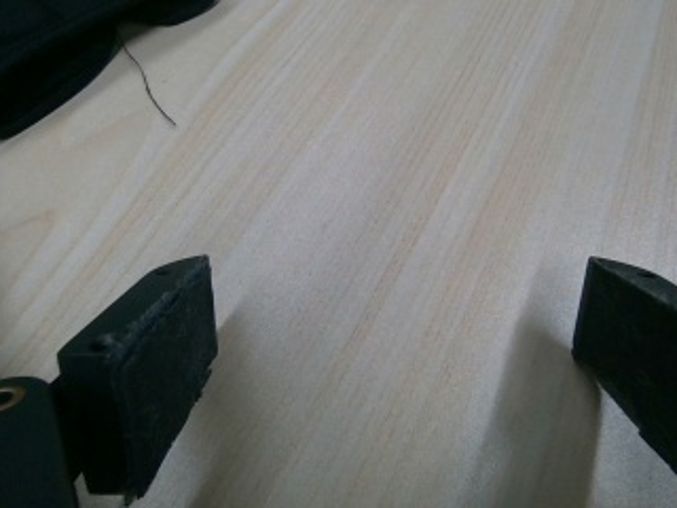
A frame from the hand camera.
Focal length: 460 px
### So which is further, point (532, 94) or point (487, 473)? Reply in plain English.
Point (532, 94) is farther.

### Tell me how far into the scene point (616, 339) sits, measured from the camera. Round it. Reply in plain English.
About 3 inches from the camera.

### How much farther from the viewer is point (491, 144) than point (267, 341)? Round it. Reply in plain English.
1 inch, approximately.

